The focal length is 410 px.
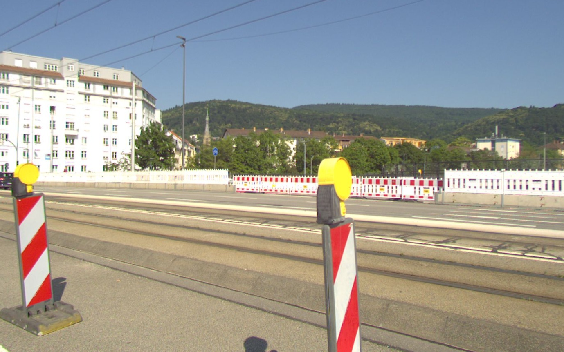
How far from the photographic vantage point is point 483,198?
17.4 m

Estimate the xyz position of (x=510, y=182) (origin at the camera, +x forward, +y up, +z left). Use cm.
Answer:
(1686, -24, -883)

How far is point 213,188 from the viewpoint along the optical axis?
2669 cm

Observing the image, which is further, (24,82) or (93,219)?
(24,82)

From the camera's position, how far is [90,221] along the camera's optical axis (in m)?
9.59

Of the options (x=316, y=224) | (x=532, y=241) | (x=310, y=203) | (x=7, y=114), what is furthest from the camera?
(x=7, y=114)

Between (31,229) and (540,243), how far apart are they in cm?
952

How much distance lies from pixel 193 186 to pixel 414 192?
1421 cm

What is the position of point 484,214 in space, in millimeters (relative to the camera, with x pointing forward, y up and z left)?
(13685, -1178, -6361)

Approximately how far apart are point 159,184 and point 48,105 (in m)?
58.6

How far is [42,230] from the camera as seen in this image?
7970 mm

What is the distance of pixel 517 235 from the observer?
7.88 meters

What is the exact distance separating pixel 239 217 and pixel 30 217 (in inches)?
212

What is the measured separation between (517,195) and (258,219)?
11.8 metres

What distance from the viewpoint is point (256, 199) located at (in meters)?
20.5

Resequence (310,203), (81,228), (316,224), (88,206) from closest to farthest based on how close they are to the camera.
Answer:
(81,228) < (316,224) < (88,206) < (310,203)

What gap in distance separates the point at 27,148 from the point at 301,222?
7945 centimetres

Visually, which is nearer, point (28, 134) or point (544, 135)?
point (544, 135)

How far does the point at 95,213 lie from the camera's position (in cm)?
1104

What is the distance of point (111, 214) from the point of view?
1095cm

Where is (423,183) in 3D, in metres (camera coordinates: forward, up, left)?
(19.16, -0.34, -6.34)

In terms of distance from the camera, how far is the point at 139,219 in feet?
32.6

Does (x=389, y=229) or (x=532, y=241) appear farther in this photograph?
(x=389, y=229)
